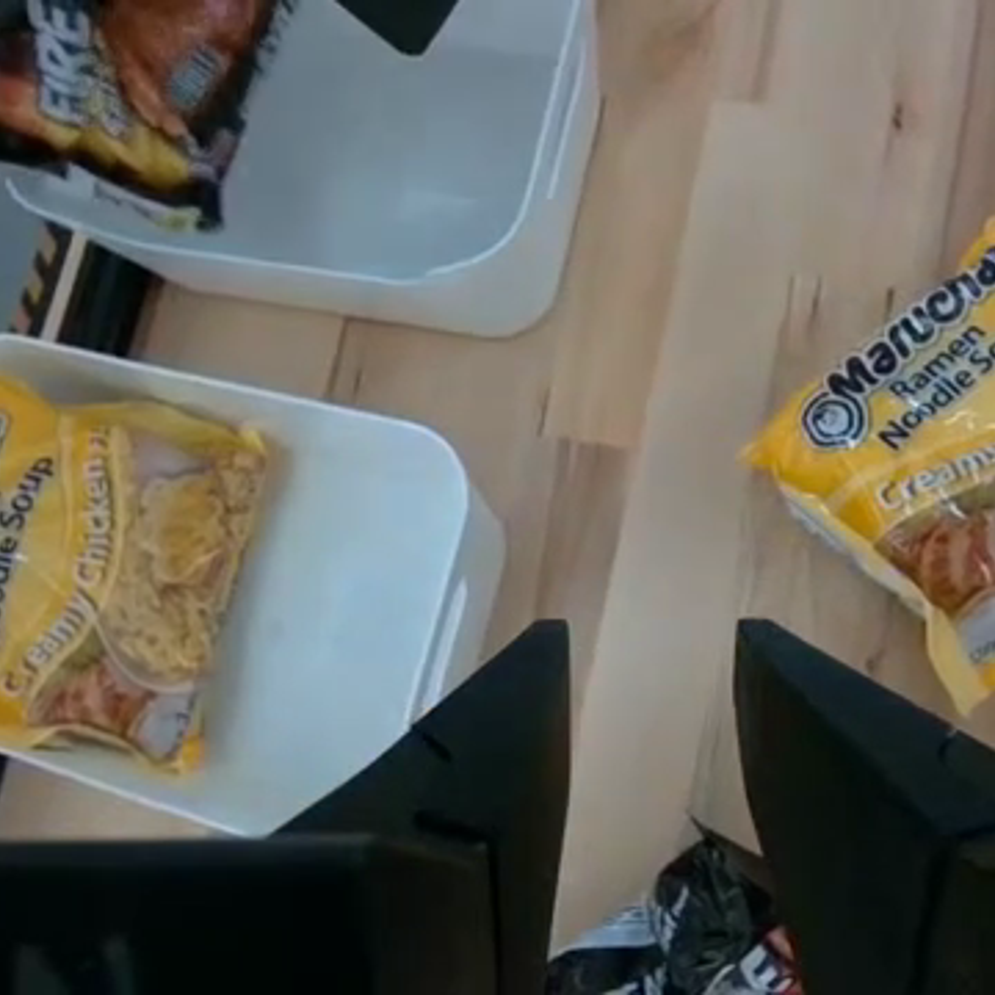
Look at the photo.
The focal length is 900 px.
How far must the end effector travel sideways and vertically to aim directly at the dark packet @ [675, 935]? Correction is 2.0 cm to the right and 14.0 cm down.
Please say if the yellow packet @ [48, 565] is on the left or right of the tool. Hmm, left.
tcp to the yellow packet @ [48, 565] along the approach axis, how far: That'd be 17.5 cm.
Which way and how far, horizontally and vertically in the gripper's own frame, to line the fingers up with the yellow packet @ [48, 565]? The sideways and vertical offset from the gripper's axis to the yellow packet @ [48, 565] is 18.3 cm to the left and 6.4 cm down.
